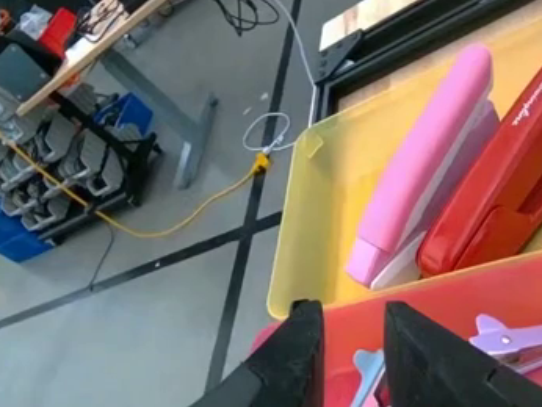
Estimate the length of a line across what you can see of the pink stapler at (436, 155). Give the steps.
True size ≈ 16.5 cm
Edges: (356, 281), (491, 70)
Size in pixels = √((491 - 356)² + (281 - 70)²) = 250 px
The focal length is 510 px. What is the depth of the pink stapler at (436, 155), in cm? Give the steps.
Depth = focal length × true size / size in pixels = 510 × 16.5 / 250 = 33.7 cm
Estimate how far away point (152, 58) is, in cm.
433.9
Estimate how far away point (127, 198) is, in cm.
286.5
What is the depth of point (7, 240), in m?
3.22
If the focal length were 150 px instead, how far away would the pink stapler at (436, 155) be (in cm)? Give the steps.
Depth = focal length × true size / size in pixels = 150 × 16.5 / 250 = 9.9 cm
